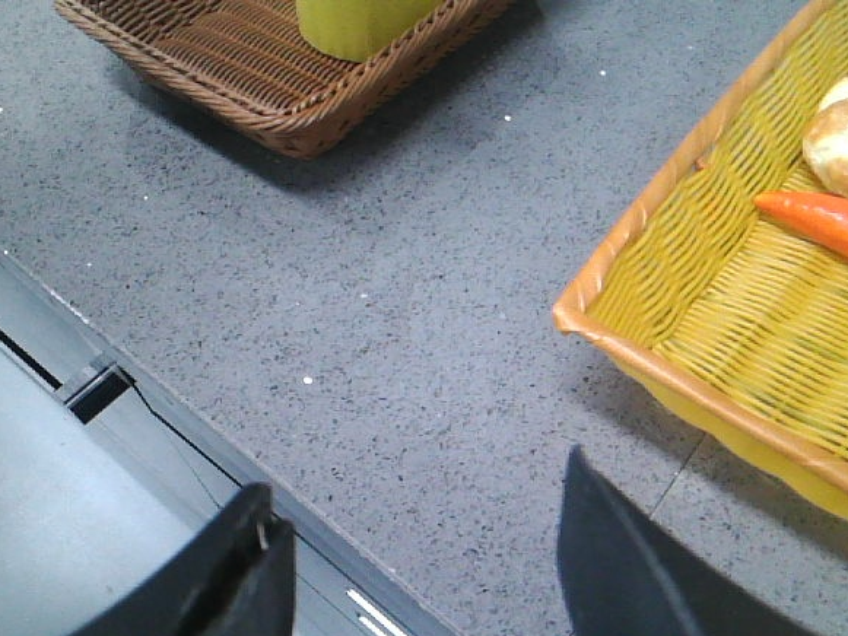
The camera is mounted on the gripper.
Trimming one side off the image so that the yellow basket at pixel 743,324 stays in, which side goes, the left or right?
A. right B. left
B
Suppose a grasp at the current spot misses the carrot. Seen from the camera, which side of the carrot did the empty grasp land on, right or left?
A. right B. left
B
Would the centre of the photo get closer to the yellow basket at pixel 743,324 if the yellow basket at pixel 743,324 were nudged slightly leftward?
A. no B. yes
B
